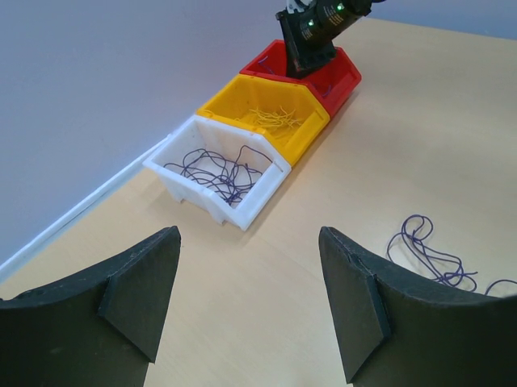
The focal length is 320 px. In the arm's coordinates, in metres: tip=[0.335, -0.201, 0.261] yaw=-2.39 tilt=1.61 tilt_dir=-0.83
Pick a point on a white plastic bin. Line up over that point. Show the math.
White plastic bin: pixel (199, 133)
Where the gripper would land: (308, 362)
Gap right in the image: about -0.137 m
Gap up in the image: about 0.337 m
Image right, in the arm's axes = (cos(yaw), sin(yaw)) = (cos(-2.39), sin(-2.39)) = (-0.731, -0.683)
Image up, in the arm's axes = (-sin(yaw), cos(yaw)) = (0.683, -0.731)
Move = gap right * image right + gap up * image up = -0.137 * (-0.731, -0.683) + 0.337 * (0.683, -0.731) = (0.330, -0.153) m
Target = tip + move = (0.335, -0.201) + (0.330, -0.153) = (0.665, -0.354) m
Distance to move = sqrt(0.330^2 + (-0.153)^2) = 0.364 m
Lined up already (within 0.02 m)? 0.364 >= 0.02, so no
